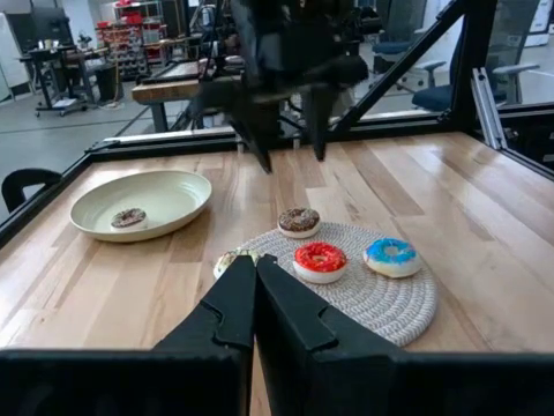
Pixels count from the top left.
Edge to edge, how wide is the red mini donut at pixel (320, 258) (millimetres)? Something like 47 mm.
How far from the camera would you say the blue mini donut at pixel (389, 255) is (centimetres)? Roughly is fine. Its depth is about 35 cm.
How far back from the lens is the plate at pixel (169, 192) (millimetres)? The depth is 598 mm.
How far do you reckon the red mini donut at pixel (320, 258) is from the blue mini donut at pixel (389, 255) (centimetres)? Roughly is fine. Close to 6 cm.
